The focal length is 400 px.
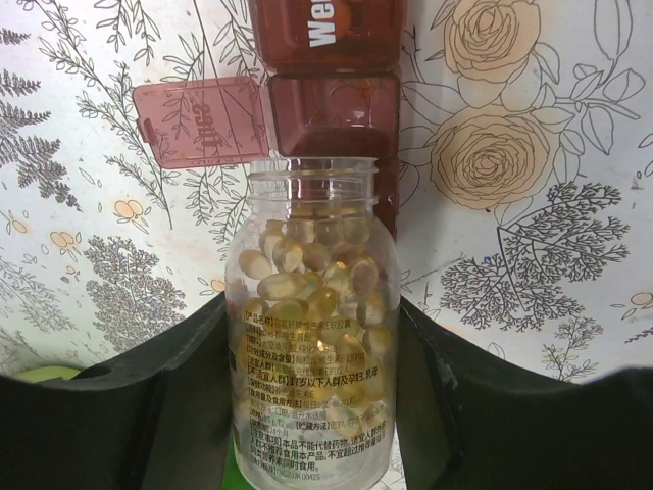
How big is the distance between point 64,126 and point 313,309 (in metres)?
0.146

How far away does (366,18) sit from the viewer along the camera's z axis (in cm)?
9.8

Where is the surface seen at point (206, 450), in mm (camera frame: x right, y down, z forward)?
(-27, 49, 97)

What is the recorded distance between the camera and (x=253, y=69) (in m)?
0.136

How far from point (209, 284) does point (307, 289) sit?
0.132 metres

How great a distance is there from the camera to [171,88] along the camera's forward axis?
4.57 inches

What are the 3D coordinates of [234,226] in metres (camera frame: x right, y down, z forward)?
(-0.039, -0.010, 0.186)

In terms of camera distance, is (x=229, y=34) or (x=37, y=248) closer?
(x=229, y=34)

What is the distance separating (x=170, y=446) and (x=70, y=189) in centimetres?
16.7

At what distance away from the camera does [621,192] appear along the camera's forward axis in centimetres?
13.4

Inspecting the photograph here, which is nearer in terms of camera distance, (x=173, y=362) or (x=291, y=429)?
(x=173, y=362)

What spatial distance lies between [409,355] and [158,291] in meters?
0.175

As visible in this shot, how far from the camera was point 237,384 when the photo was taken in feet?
0.359

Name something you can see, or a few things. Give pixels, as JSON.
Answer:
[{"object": "clear plastic bottle", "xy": [312, 429]}]

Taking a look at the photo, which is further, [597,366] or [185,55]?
[597,366]

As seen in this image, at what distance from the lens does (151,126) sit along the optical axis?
123mm

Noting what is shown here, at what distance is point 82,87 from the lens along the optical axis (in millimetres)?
156

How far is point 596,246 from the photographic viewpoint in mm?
149
